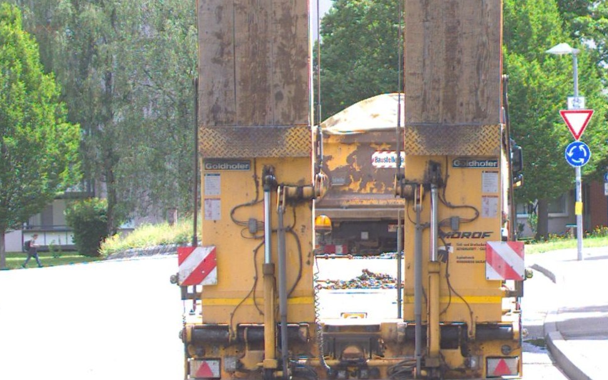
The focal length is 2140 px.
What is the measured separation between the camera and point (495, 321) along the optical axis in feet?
50.5

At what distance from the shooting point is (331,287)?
1881 centimetres

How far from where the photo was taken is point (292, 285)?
15460 mm

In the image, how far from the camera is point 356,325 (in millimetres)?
15753

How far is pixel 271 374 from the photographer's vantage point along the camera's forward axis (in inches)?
615

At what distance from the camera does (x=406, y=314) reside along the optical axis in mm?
15958

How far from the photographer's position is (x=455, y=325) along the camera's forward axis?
50.4 ft
